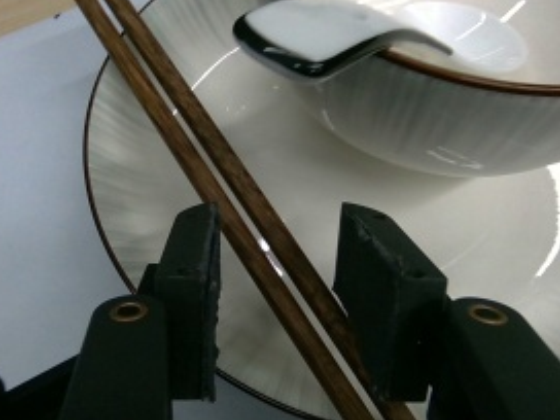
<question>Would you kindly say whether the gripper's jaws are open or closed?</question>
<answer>Open</answer>
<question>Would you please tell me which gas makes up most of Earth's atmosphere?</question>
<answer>Nitrogen</answer>
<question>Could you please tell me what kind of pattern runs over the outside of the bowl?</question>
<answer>Faint vertical streaks</answer>
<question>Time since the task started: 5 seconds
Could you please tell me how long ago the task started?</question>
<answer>The task started 5 seconds ago.</answer>
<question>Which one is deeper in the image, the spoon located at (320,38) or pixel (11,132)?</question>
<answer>pixel (11,132)</answer>
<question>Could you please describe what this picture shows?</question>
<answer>A gripper with two dark jaws is held over a pair of brown wooden chopsticks lying across a pale, dark-rimmed plate, with a bowl and a white spoon resting on it nearby.</answer>
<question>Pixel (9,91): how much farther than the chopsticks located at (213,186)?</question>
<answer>3.0 inches</answer>
